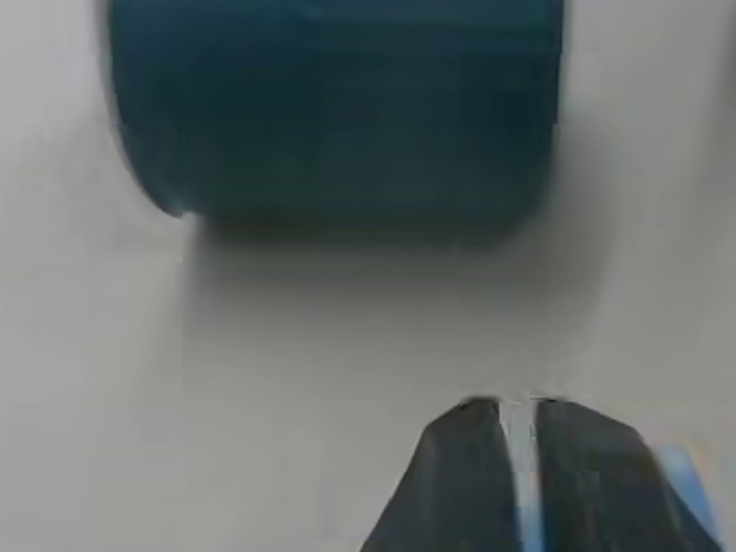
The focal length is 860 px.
Prompt: depth of point <446, 448>
Response: 74 mm

Prompt: Measure the straight-line distance from point <446, 448> to point <476, 548>.
Response: 13 mm

Prompt: Compute the depth of point <650, 470> in camera coordinates.
Response: 73 mm

Prompt: For this image, determine the depth of point <485, 442>.
Response: 75 mm

Prompt: camera to point <574, 509> distance pls
Response: 69 mm

Prompt: Distance between point <574, 509> and point <485, 442> please
Response: 10 mm

Prompt: I want to know how far point <476, 548> is from the camera.
Response: 63 mm

